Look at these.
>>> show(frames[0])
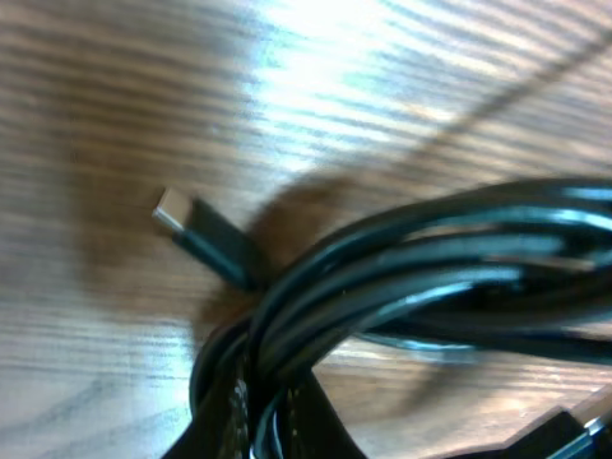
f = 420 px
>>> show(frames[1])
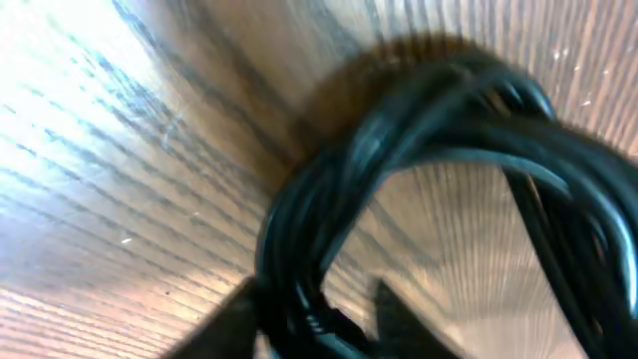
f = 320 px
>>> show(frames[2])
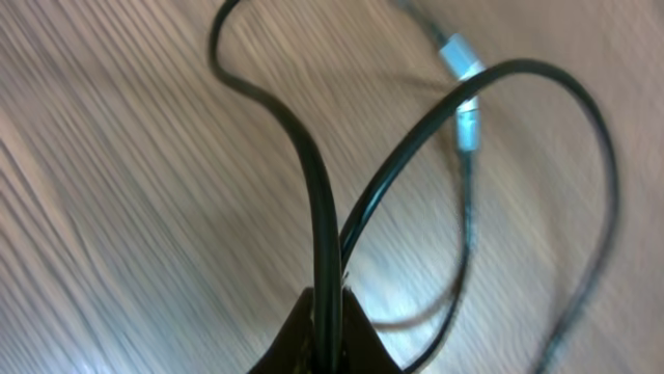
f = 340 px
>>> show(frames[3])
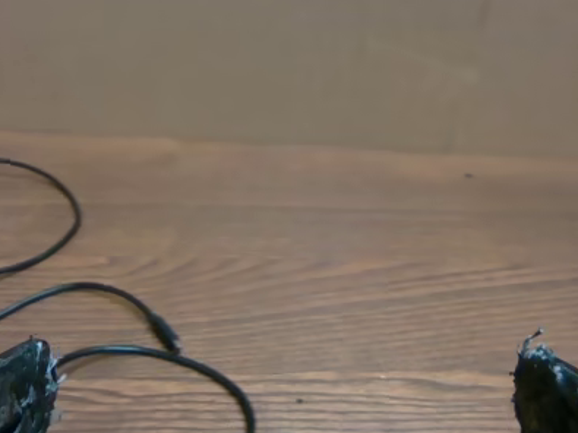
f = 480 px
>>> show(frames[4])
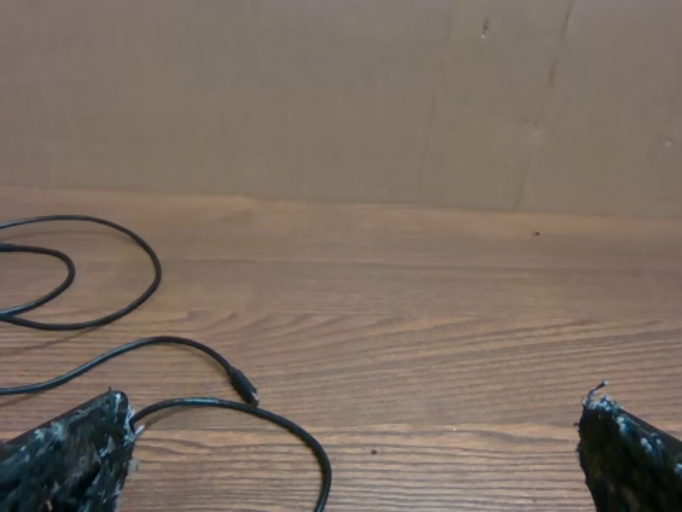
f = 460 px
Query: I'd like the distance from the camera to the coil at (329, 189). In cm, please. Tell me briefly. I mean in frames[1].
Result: I'd estimate 8.3 centimeters.
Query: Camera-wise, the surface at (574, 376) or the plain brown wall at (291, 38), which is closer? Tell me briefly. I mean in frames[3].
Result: The surface at (574, 376) is nearer.
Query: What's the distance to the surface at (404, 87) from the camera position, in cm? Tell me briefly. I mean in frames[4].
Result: Estimated at 56.0 centimeters.
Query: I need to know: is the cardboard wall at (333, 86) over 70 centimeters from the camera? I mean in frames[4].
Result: No
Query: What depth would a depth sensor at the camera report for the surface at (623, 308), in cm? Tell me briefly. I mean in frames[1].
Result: The depth is 9.6 centimeters.
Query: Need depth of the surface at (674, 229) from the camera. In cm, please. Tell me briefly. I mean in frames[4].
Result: The surface at (674, 229) sits about 63.0 centimeters away.
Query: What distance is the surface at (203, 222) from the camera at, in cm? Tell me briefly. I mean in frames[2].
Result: Approximately 18.1 centimeters.
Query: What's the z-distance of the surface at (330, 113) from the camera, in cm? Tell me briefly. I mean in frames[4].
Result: Its depth is about 57.0 centimeters.
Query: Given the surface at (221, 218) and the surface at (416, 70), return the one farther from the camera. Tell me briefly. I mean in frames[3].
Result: Probably the surface at (416, 70).
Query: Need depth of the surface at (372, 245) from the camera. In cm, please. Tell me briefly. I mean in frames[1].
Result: Looks like 12.2 centimeters.
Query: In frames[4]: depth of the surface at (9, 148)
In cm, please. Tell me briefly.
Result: Roughly 57.1 centimeters.
